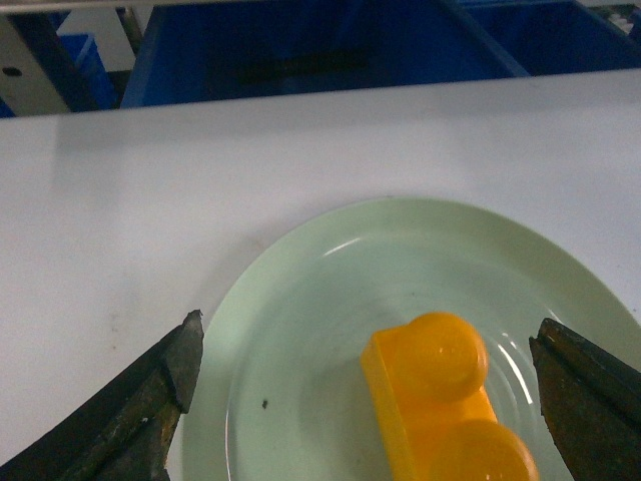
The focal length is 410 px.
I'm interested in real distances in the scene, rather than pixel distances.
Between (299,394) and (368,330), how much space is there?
0.040 metres

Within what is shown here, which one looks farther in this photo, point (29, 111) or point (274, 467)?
point (29, 111)

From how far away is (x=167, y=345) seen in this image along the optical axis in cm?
8.7

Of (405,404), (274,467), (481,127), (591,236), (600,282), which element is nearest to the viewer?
(405,404)

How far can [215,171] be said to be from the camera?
0.229 m

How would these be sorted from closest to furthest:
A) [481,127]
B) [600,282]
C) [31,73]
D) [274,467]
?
[274,467]
[600,282]
[481,127]
[31,73]

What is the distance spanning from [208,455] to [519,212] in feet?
0.634

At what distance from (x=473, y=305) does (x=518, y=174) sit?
0.097 m

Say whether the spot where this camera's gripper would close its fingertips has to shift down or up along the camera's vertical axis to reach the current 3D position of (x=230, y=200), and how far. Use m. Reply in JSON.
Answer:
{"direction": "up", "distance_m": 0.048}

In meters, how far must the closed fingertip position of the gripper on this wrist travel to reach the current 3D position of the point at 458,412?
0.042

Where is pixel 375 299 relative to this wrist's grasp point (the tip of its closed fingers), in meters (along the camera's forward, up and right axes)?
(0.086, -0.001, 0.012)

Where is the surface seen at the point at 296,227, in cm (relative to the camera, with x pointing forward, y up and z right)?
(18.7, 0.9, -1.5)

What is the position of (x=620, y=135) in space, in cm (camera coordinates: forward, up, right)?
(26.2, 7.2, 18.7)

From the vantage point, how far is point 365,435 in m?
0.157

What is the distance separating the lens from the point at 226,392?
16.0 centimetres

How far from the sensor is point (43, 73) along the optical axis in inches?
12.92

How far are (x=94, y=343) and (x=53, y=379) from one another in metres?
0.020

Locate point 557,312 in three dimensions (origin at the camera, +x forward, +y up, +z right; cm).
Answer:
(18.5, -2.9, 10.3)

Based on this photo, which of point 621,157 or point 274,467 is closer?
point 274,467

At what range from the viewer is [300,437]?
0.511ft

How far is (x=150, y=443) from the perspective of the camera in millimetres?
80

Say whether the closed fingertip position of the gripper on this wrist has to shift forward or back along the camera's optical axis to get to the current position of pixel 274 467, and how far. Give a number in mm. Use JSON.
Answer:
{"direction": "forward", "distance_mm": 50}

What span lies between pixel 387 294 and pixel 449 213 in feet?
0.164

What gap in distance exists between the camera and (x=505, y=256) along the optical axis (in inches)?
7.62

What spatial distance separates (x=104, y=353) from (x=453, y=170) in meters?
0.202

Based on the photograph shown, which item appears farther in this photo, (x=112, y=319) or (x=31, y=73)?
(x=31, y=73)

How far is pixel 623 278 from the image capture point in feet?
0.678
